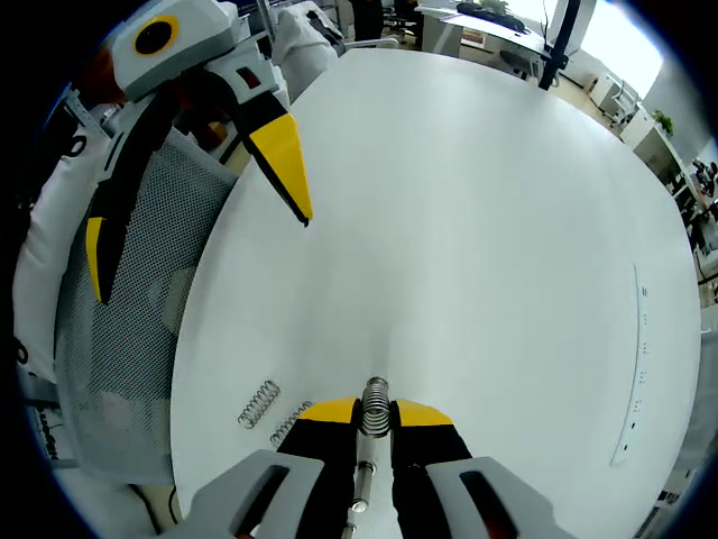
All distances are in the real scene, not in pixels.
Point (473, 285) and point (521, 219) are ten centimetres apart.
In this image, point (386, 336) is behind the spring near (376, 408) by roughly nine centimetres.
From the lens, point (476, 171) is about twenty-three centimetres away.
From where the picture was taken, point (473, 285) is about nineteen centimetres away.
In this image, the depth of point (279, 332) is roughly nineteen centimetres.
